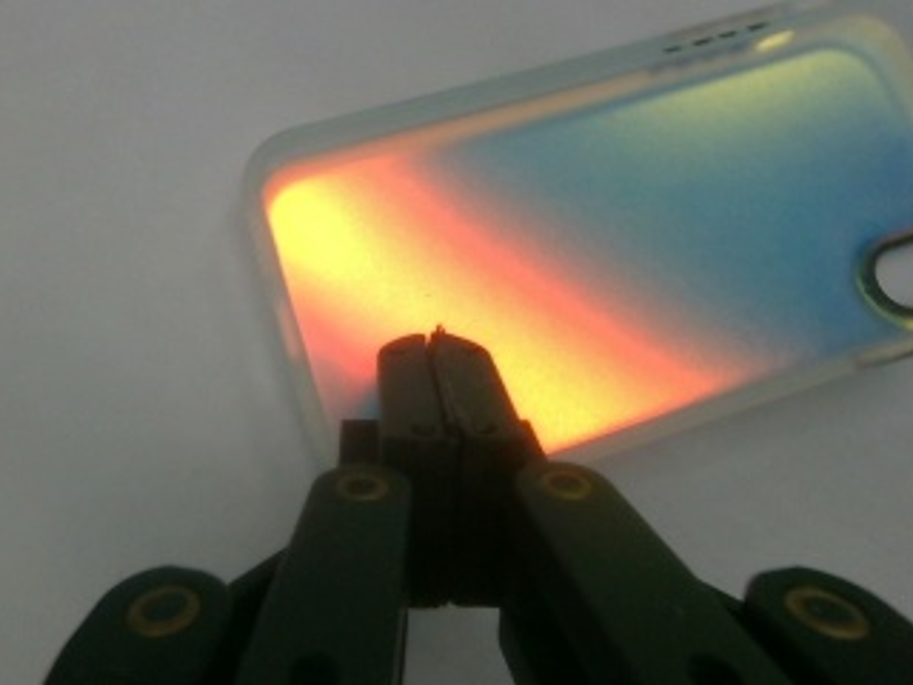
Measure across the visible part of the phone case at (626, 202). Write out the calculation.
Physical size ~ 9.4 cm
Edge pixels: (590, 59), (683, 424)
Size in the image = sqrt((683 - 590)**2 + (424 - 59)**2) = 377 px
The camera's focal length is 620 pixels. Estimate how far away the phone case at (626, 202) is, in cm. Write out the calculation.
Depth = focal length * physical size / size in the image = 620 * 9.4 / 377 = 15.5 cm
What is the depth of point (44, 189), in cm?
14.3
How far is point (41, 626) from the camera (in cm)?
13.0
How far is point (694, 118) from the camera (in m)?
0.155
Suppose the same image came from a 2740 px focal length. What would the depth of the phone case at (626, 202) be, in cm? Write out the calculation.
Depth = focal length * physical size / size in the image = 2740 * 9.4 / 377 = 68.3 cm
